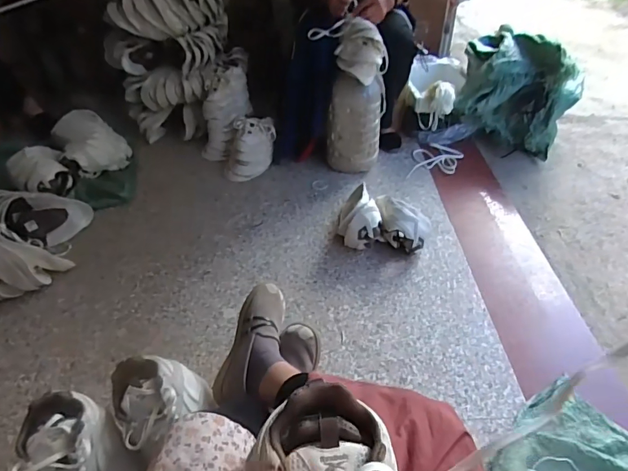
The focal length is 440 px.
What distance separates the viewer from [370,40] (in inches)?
52.37

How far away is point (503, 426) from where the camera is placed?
0.848 meters

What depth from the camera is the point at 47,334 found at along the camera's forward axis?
1.034 meters

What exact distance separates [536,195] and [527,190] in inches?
1.75

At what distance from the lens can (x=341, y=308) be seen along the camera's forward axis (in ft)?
3.563

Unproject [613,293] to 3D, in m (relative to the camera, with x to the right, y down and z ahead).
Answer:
(0.807, 0.158, 1.181)

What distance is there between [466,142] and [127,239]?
132.1 cm

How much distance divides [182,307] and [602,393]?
97.8cm

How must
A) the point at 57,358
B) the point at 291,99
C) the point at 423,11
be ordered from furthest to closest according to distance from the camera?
the point at 423,11 > the point at 291,99 > the point at 57,358

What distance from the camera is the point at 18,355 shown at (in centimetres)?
98.4

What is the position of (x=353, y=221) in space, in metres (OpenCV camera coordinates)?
(0.107, -0.039, 1.181)

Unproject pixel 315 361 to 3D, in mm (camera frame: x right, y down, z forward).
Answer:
(2, 237, 823)

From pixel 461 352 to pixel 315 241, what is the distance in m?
0.502

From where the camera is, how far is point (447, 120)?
168.9cm

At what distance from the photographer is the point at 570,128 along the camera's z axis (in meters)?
2.073

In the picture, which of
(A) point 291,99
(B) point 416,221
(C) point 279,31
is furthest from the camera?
(C) point 279,31

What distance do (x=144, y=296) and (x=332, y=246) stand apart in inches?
20.51

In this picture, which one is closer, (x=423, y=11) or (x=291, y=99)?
(x=291, y=99)

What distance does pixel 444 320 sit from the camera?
1054 millimetres

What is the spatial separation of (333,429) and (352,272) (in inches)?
32.17

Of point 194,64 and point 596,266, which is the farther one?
point 194,64

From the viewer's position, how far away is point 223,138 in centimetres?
163.1
